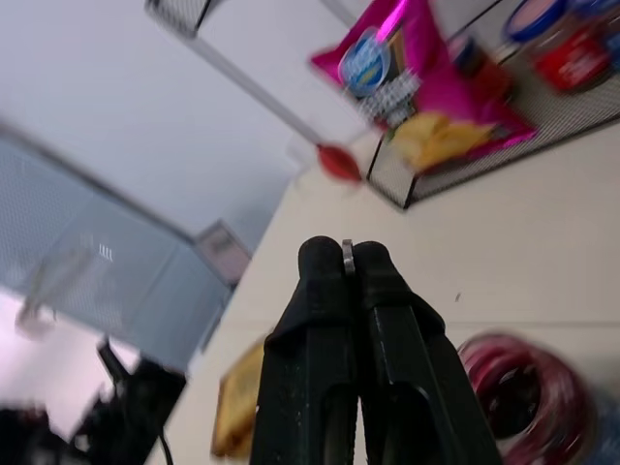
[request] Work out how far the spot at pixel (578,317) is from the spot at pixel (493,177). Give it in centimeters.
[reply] 16.8
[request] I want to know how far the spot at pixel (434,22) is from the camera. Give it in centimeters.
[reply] 31.5
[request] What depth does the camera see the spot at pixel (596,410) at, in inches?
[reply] 5.9
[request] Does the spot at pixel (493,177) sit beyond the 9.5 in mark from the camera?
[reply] Yes
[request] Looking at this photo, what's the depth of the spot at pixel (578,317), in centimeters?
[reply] 22.7
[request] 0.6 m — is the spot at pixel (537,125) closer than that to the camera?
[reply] Yes
